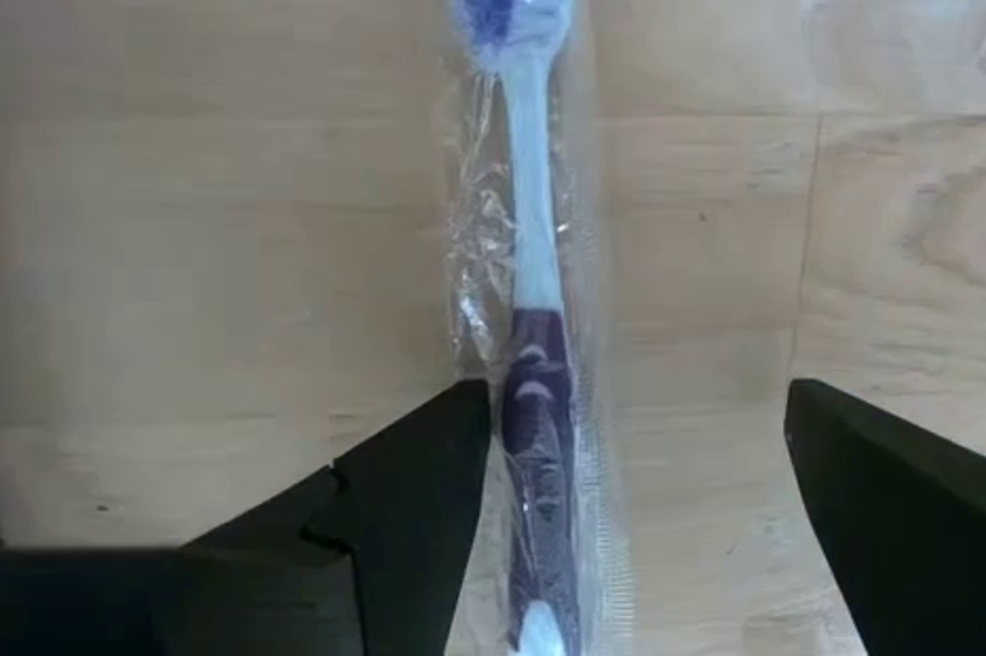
* **fingertip line-up move for the purple grip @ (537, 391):** 15 mm left, 8 mm up
